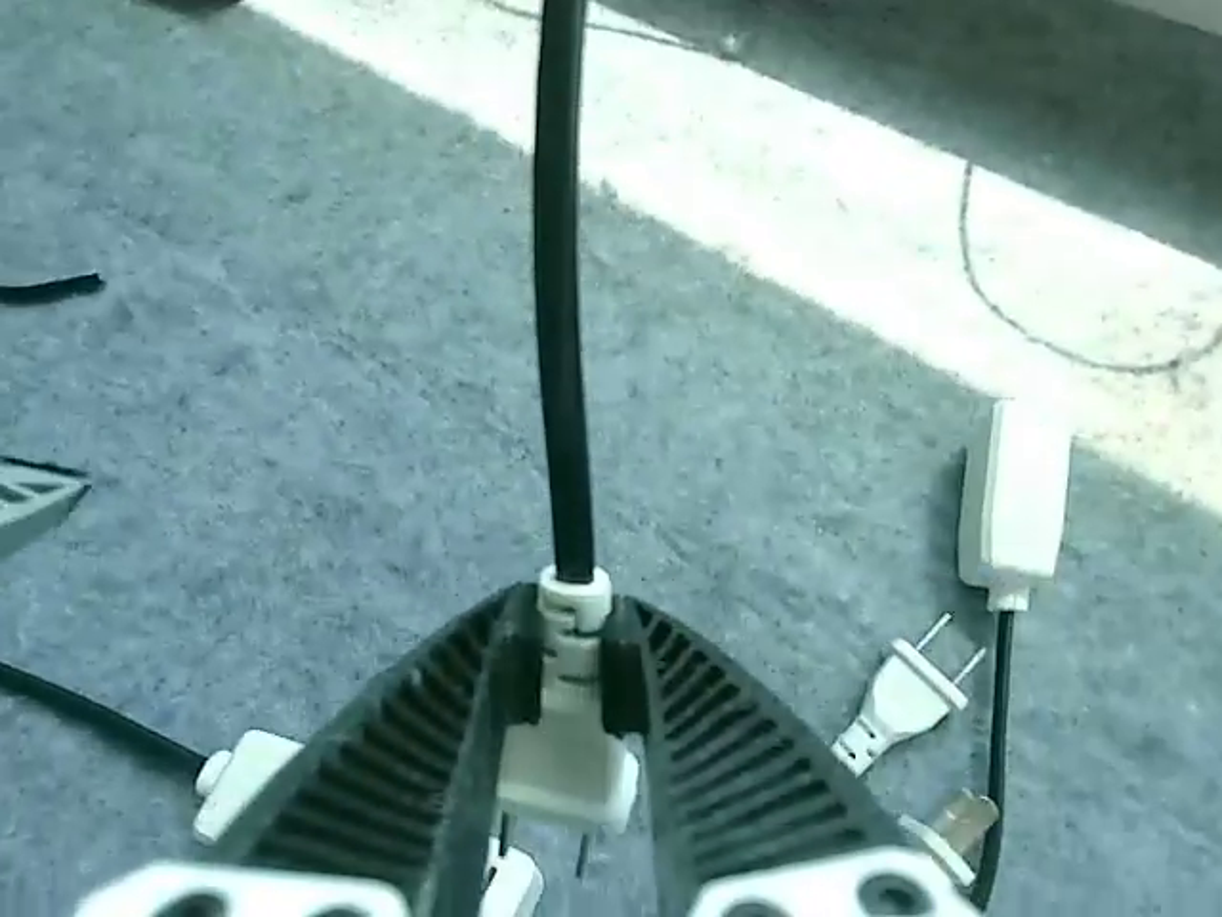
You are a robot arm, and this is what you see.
> To put the white adapter at the strip, which way in the frame must it move? Answer with up or down.
down
> Someone wants to drag the white adapter to the white two-prong plug. Do they drag it right or left in the picture?
left
> For a robot that picked up the strip, which way would it carry it to reach the white two-prong plug, left or right in the frame?
right
> Which vertical direction in the image is the white two-prong plug from the white adapter? Answer up or down.
down
> Look at the white two-prong plug. Is the white adapter closer to the camera than that, or farther?
farther
> With respect to the camera, is the strip moved farther or closer when it's brought to the white two-prong plug?
closer
